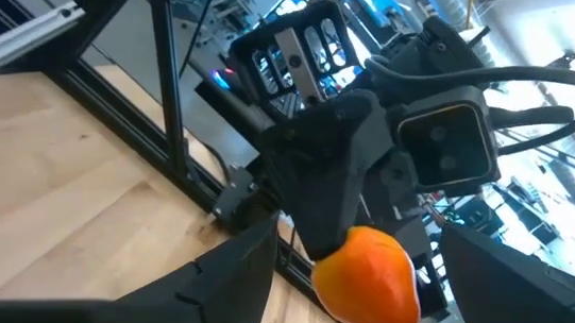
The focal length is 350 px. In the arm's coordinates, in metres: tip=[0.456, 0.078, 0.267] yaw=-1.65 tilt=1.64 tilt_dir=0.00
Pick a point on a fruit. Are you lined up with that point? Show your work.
Fruit: at (368, 281)
Where the gripper would land if it went straight down: (365, 234)
Offset right in the image ~ 0.006 m
Offset up in the image ~ -0.013 m
Image right, in the arm's axes = (cos(yaw), sin(yaw)) = (cos(-1.65), sin(-1.65)) = (-0.079, -0.997)
Image up, in the arm's axes = (-sin(yaw), cos(yaw)) = (0.997, -0.079)
Move = offset right * image right + offset up * image up = 0.006 * (-0.079, -0.997) + (-0.013) * (0.997, -0.079) = (-0.013, -0.005) m
Target = tip + move = (0.456, 0.078) + (-0.013, -0.005) = (0.443, 0.073) m
Length of the move = sqrt((-0.013)**2 + (-0.005)**2) = 0.014 m
Lined up (within 0.02 m)? 0.014 < 0.02, so yes
